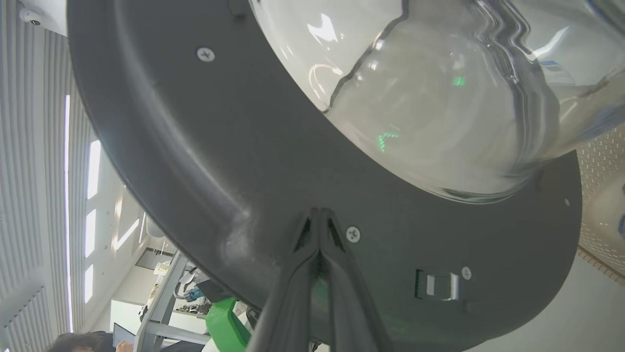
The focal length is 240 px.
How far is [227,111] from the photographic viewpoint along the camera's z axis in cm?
12.1

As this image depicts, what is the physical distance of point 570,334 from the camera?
0.344 meters

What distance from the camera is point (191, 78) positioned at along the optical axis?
118 mm

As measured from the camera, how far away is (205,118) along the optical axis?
11.5cm
